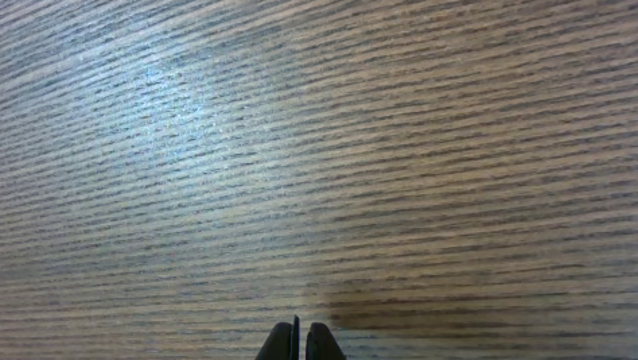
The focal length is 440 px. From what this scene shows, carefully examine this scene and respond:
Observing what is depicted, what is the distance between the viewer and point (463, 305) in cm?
9.7

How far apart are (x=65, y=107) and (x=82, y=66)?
0.013 m

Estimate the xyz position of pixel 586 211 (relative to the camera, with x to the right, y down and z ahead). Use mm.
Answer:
(53, 6, 88)

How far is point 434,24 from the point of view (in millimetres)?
90

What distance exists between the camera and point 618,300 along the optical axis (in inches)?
3.50

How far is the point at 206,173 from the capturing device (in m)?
0.109

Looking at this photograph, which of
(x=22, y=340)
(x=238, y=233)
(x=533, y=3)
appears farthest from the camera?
(x=22, y=340)

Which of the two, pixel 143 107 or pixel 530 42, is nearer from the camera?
pixel 530 42

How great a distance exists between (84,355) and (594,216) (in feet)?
0.466

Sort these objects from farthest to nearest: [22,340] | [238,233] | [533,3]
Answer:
[22,340] → [238,233] → [533,3]

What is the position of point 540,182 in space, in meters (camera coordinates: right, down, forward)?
(0.044, 0.001, 0.089)

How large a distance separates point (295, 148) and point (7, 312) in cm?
11.4

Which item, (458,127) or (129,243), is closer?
(458,127)

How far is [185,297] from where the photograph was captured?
117 mm

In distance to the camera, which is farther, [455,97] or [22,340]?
[22,340]

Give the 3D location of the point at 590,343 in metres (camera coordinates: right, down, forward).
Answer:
(0.056, 0.034, 0.092)

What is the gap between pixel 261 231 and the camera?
0.353ft

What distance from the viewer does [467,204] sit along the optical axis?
9.4cm

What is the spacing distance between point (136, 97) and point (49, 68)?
3.0 centimetres

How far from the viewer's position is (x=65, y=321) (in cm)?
13.1

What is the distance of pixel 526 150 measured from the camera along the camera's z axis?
0.089 m

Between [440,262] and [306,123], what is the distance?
1.69 inches

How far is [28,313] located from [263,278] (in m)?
0.084
